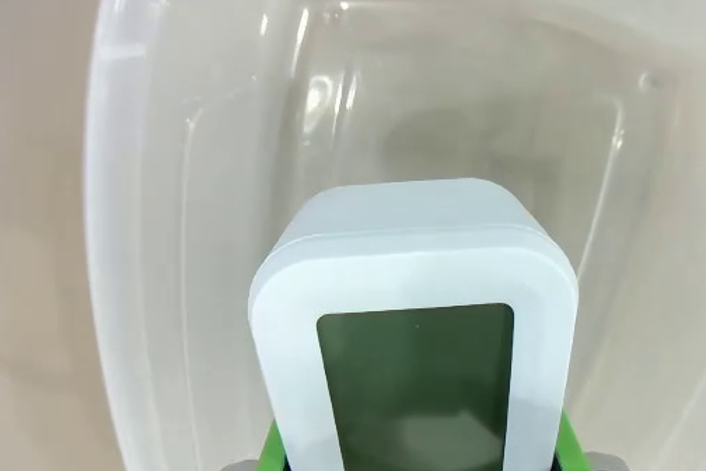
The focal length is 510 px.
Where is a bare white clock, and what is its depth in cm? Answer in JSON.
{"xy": [415, 390], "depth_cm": 10.0}
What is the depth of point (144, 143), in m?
0.206
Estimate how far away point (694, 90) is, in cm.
18.2
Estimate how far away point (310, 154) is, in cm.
20.7
